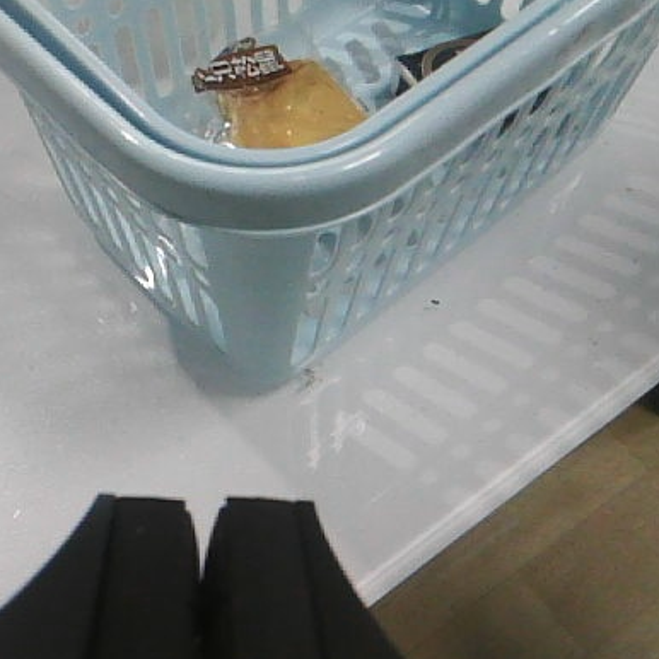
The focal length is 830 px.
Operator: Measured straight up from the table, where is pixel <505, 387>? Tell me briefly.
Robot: Its height is 0.0 cm.
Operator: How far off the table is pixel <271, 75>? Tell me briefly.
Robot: Its height is 6.0 cm.
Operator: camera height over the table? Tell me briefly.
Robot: It's 35.5 cm up.
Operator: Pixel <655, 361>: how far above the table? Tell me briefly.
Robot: It's 0.0 cm up.
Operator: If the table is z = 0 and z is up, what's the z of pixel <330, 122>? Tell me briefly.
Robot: It's 5.2 cm up.
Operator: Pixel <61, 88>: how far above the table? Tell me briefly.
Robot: It's 18.4 cm up.
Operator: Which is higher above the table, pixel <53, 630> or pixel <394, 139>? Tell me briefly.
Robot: It's pixel <53, 630>.
